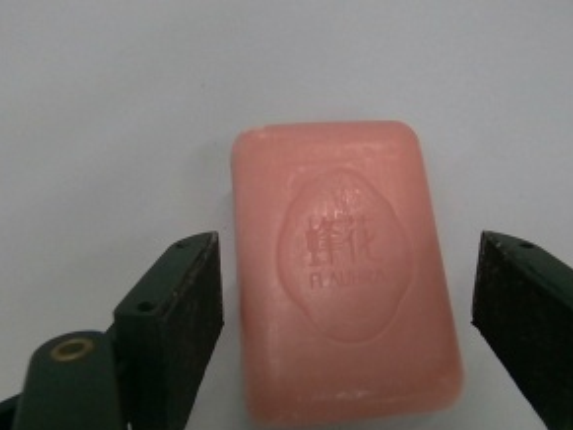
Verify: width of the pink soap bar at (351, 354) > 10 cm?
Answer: no
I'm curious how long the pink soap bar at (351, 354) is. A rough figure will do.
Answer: 7 cm
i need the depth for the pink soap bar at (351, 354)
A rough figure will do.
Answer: 10 cm
